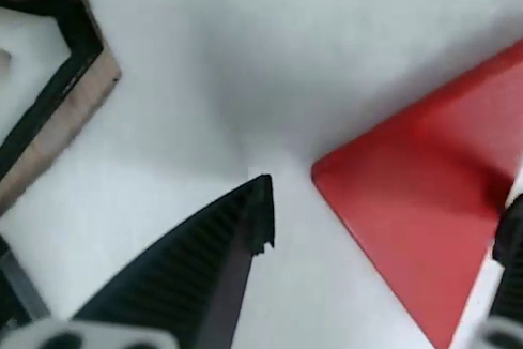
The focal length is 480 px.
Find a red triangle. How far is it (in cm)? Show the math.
Position in the image: (435, 170)
Endpoints: (365, 133), (509, 191)
Size in the image = √((509 − 365)² + (191 − 133)²) = 155 px
Real size ≈ 4.1 cm
Depth = focal length × real size / size in the image = 480 × 4.1 / 155 = 12.7 cm
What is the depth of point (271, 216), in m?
0.119
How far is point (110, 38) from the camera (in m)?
0.111
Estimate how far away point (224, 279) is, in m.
0.093
